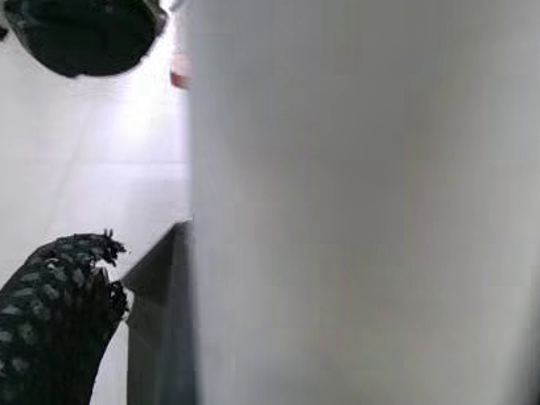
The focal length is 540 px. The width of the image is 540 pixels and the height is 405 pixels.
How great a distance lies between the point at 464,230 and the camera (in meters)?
0.063

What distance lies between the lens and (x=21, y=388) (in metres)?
0.061

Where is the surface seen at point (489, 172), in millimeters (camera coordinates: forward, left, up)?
(61, -24, 3)

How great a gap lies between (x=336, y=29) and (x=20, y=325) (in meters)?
0.052

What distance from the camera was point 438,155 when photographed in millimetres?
58

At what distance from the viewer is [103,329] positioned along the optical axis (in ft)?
0.288

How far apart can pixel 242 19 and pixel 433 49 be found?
2.0 cm

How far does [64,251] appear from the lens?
0.085 meters

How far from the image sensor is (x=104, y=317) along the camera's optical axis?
88 mm

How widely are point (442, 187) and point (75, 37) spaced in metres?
0.249

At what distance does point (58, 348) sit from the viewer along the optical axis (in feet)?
0.233

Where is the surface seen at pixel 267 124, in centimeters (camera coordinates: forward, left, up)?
(6.1, 0.0, 0.9)

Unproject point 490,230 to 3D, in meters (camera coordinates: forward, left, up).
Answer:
(0.064, -0.025, -0.003)

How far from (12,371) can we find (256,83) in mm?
44

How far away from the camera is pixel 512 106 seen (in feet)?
0.191

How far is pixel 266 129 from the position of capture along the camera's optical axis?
0.061 metres

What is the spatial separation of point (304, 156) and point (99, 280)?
4.4 cm
